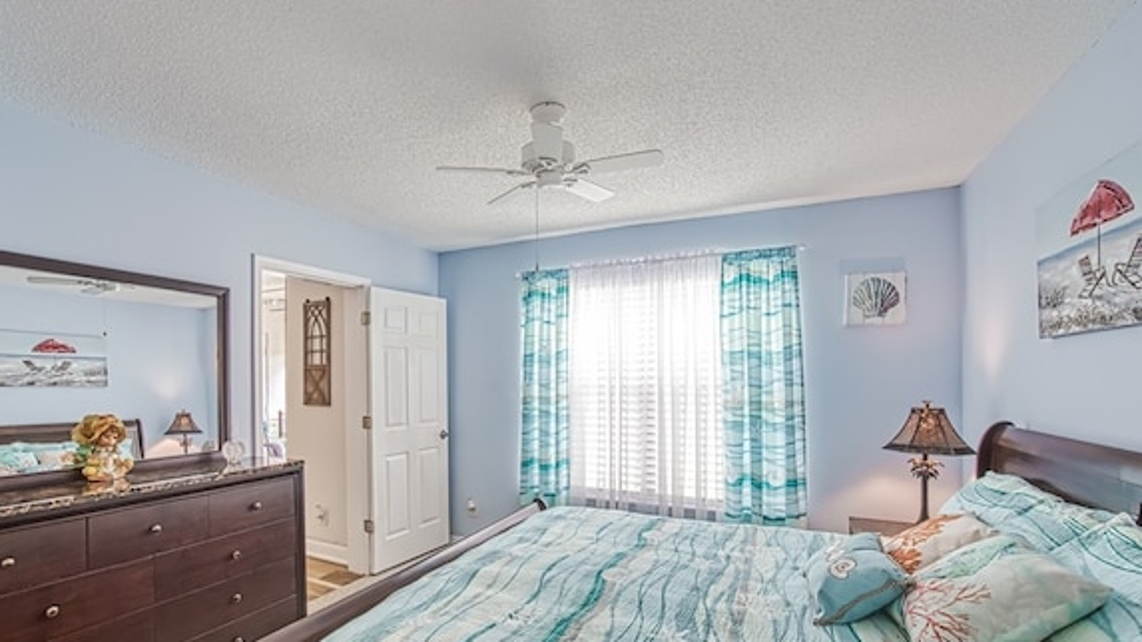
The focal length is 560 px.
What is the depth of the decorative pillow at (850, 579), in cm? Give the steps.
Edge pixels: (805, 579), (906, 579)
True size ≈ 29.4 cm
Size in pixels = 906 − 805 = 101 px
Depth = focal length × true size / size in pixels = 560 × 29.4 / 101 = 163.0 cm
